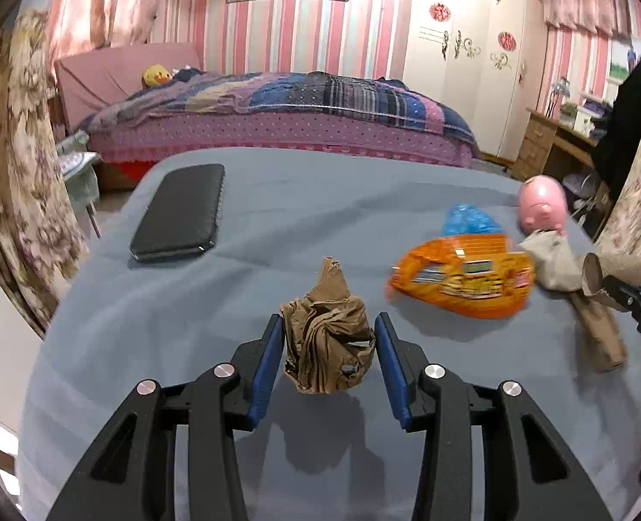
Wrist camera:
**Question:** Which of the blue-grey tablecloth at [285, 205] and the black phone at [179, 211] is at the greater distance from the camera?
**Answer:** The blue-grey tablecloth is farther.

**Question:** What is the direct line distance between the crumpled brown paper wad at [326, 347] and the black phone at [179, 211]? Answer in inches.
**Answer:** Roughly 7.9in.

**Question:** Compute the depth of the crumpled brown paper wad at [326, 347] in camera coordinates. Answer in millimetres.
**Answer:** Approximately 99mm.

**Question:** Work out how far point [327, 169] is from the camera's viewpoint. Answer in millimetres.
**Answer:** 327mm from the camera.

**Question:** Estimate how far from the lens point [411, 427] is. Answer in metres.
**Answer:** It's about 0.061m away.

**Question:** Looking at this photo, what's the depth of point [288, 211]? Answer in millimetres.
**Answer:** It's 248mm away.

